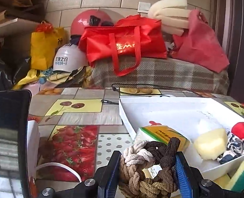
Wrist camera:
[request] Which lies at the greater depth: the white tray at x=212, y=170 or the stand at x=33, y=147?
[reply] The stand.
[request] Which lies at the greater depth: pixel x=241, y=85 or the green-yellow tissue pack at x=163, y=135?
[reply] Pixel x=241, y=85.
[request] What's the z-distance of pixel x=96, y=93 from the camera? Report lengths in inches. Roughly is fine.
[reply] 20 inches.
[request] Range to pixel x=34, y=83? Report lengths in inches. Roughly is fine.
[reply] 27 inches.
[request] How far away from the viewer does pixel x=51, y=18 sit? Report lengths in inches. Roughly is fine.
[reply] 33 inches.
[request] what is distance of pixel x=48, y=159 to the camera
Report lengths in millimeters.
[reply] 204 millimeters.
